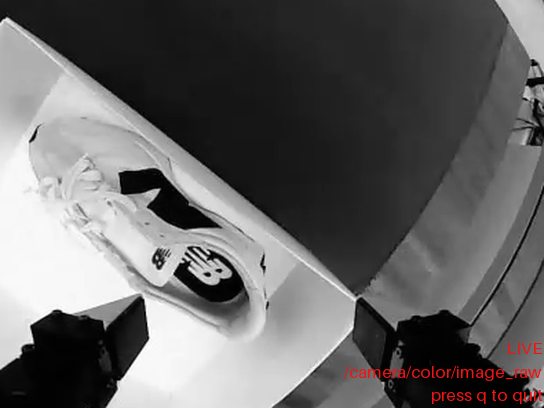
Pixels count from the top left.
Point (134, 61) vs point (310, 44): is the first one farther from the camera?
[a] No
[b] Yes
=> a
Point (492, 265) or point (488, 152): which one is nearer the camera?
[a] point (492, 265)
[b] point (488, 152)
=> b
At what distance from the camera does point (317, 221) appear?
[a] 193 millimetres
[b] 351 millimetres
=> b
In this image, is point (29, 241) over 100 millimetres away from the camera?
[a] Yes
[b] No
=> a
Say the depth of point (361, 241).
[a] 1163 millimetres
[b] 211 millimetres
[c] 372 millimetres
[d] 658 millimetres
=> c
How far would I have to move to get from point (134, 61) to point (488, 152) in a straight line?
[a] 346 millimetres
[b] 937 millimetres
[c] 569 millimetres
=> c
